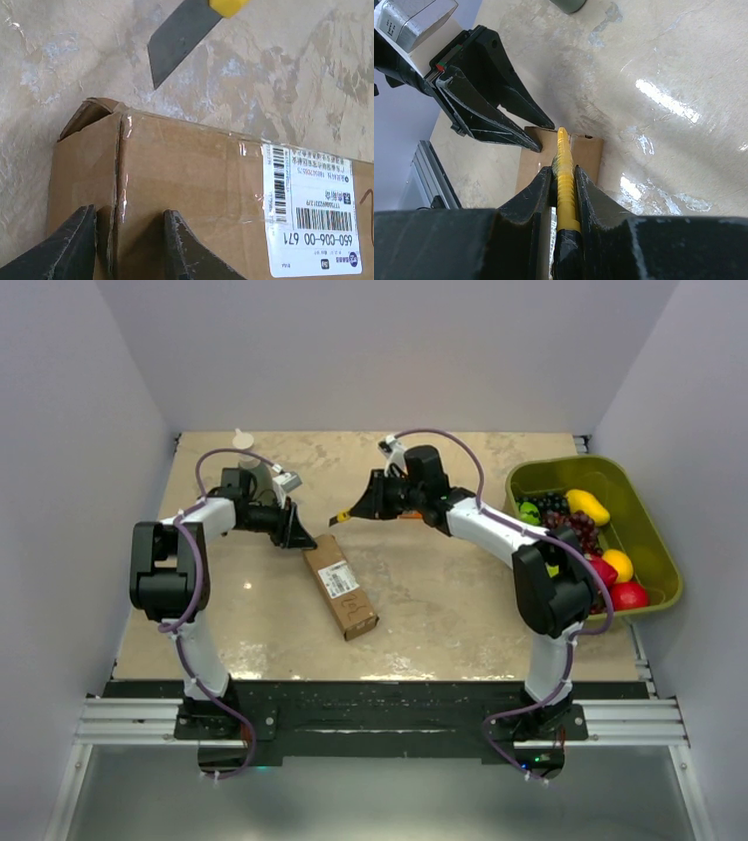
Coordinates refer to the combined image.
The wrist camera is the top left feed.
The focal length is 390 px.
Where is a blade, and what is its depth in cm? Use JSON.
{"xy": [175, 36], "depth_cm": 12.0}
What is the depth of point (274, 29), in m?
0.324
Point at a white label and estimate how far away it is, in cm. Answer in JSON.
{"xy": [313, 210], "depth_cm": 19.8}
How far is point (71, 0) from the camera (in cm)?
22.0
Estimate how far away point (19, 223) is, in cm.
18.6
